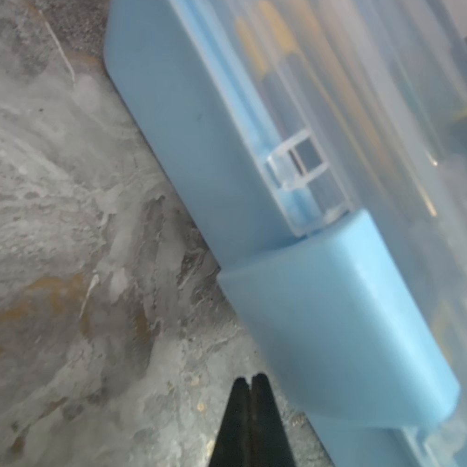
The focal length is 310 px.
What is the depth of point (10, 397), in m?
0.098
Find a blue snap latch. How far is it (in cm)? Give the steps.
Position in the image: (334, 323)
Endpoints: (292, 245), (389, 428)
Apparent size = sqrt((389 - 292)^2 + (428 - 245)^2) = 207 px
Physical size ≈ 4.8 cm
Depth = focal length * physical size / apparent size = 310 * 4.8 / 207 = 7.2 cm
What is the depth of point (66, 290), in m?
0.112
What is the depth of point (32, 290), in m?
0.107
